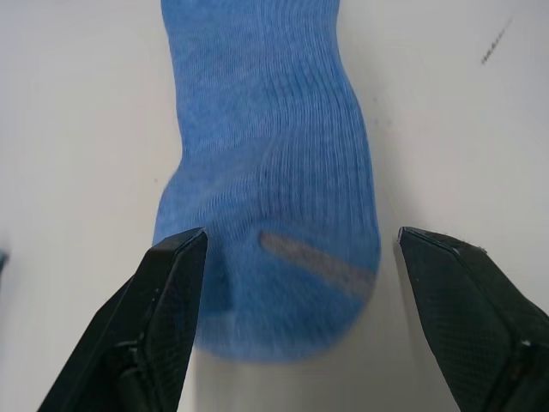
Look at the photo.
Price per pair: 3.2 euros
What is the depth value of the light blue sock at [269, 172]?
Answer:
About 10.5 cm.
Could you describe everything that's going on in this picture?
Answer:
A blue ribbed sock with a grey stripe near its lower end lies on a plain pale surface. Two black gripper fingers reach in from the bottom corners, one on either side of it. There is also a short dark mark on the surface near the upper right.
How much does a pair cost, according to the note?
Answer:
3.2 euros
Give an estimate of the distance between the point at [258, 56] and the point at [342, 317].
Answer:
About 10.4 cm.
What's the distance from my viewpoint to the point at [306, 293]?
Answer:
About 9.5 cm.
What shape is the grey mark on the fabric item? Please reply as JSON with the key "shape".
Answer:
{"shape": "narrow straight strip"}
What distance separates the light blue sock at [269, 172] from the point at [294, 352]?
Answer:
About 5.3 cm.
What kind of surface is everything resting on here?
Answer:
It is a smooth, plain, off-white surface.
